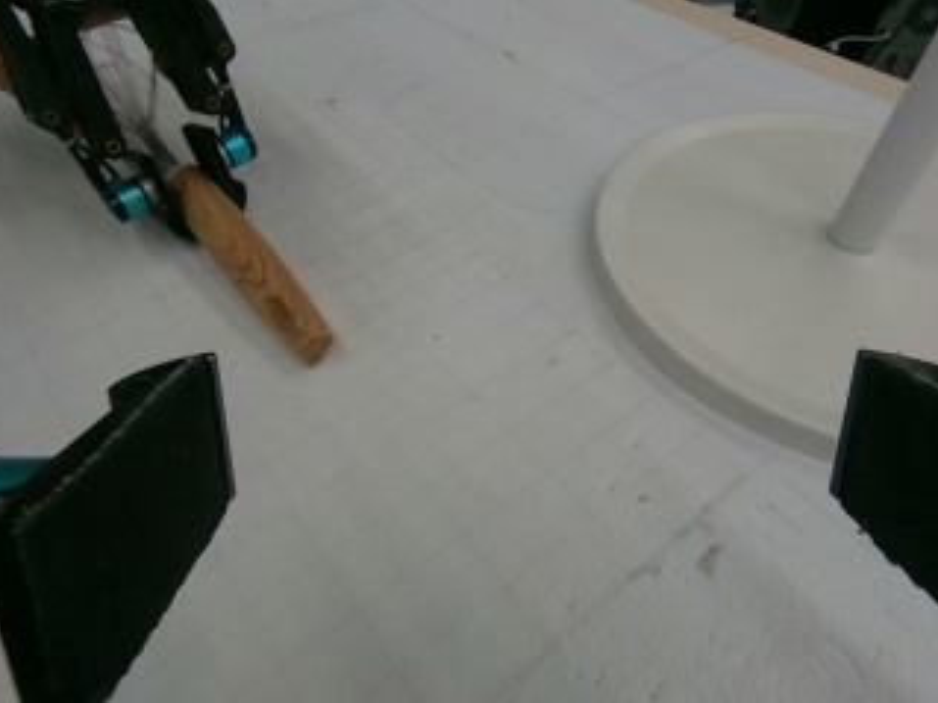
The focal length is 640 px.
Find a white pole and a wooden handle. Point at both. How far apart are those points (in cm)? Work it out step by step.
White pole: at (910, 151), depth: about 22.0 cm
Wooden handle: at (266, 283), depth: about 23.8 cm
Offset in the image plane: about 23.3 cm
Depth offset = 23.8 - 22.0 = 1.8 cm
Straight-line distance = sqrt(offset in the image plane^2 + depth offset^2) = sqrt(23.3^2 + 1.8^2) = 23.4 cm
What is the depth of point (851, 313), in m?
0.23
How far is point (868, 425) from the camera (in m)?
0.08
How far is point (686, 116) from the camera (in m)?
0.35
